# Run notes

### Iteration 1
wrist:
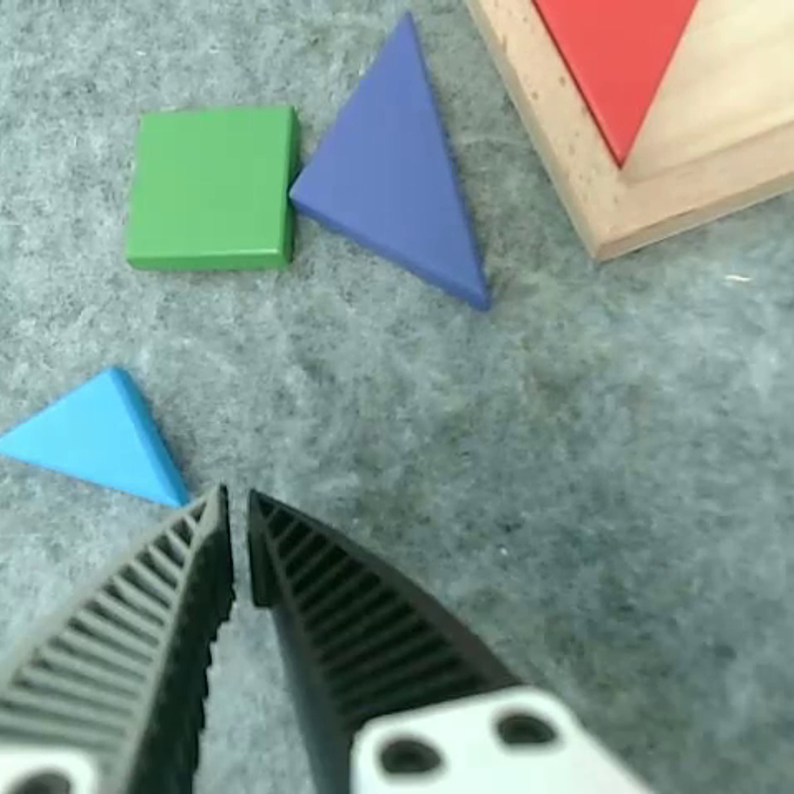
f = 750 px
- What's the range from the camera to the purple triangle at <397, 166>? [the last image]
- 16.5 cm

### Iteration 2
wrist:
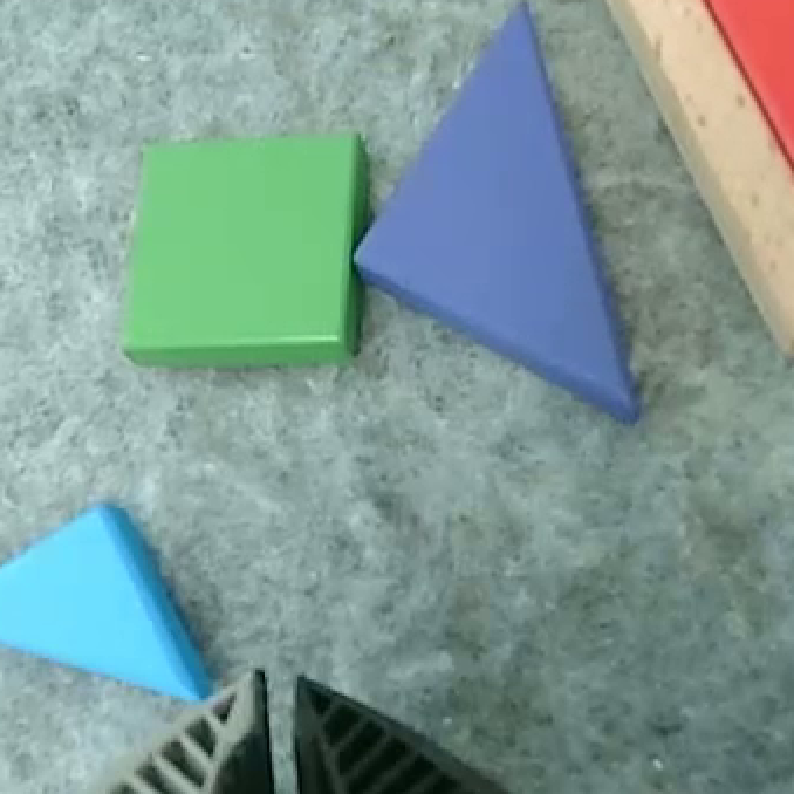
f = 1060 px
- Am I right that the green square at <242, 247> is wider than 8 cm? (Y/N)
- N

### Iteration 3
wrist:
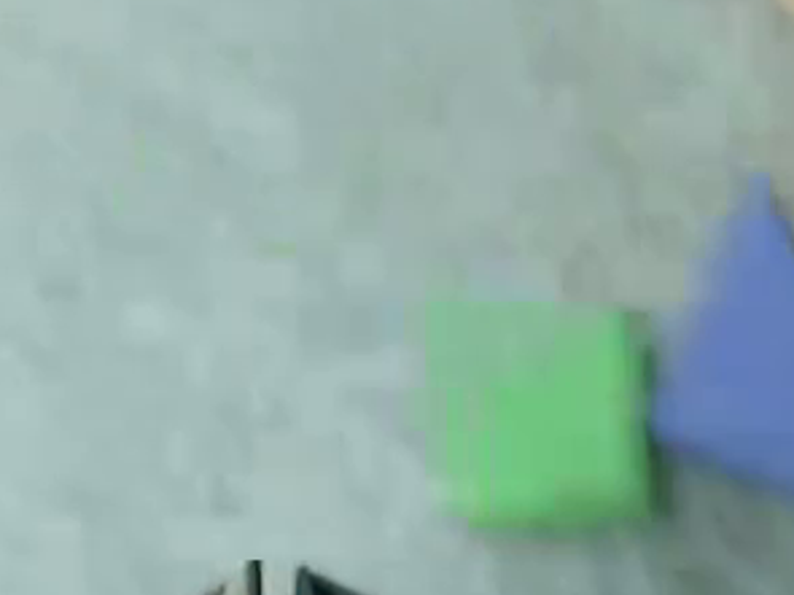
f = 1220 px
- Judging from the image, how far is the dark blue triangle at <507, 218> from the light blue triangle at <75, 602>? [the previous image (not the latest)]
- 8.3 cm
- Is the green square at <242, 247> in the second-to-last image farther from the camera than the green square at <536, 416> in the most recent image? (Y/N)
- N
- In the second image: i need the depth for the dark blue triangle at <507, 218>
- 15.5 cm
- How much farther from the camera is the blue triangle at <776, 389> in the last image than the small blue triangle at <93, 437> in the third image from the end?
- 3.0 cm
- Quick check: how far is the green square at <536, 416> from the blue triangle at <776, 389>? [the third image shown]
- 3.9 cm
